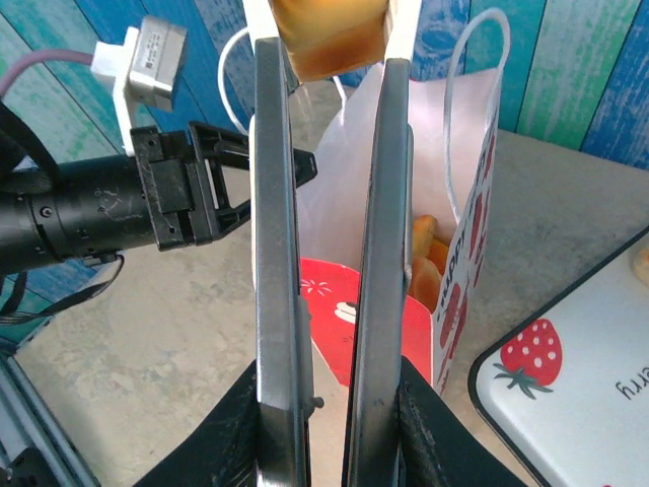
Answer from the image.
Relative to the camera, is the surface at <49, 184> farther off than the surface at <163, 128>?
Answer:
No.
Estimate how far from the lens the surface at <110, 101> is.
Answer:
591 mm.
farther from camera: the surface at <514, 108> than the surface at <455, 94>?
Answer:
Yes.
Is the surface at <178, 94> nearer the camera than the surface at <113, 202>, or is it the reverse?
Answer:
The surface at <113, 202>.
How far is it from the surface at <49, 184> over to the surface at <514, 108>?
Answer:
607 mm.
